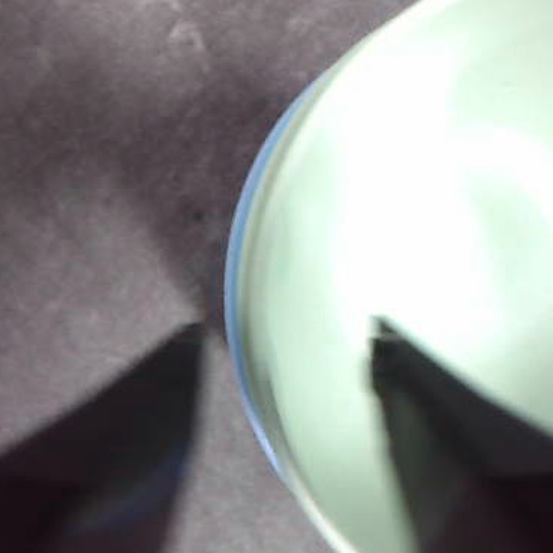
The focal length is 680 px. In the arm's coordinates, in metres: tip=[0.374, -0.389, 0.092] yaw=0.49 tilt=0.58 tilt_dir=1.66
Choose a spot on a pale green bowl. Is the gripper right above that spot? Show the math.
Pale green bowl: at (519, 177)
Going straight down, the gripper lands at: (264, 336)
Error right in the image ≈ 0.081 m
Error up in the image ≈ 0.044 m
Image right, in the arm's axes = (cos(yaw), sin(yaw)) = (cos(0.49), sin(0.49)) = (0.882, 0.471)
Image up, in the arm's axes = (-sin(yaw), cos(yaw)) = (-0.471, 0.882)
Move = error right * image right + error up * image up = 0.081 * (0.882, 0.471) + 0.044 * (-0.471, 0.882) = (0.051, 0.077) m
Target = tip + move = (0.374, -0.389) + (0.051, 0.077) = (0.425, -0.312) m
Distance to move = sqrt(0.051^2 + 0.077^2) = 0.092 m
Lined up (within 0.02 m)? 0.092 >= 0.02, so no
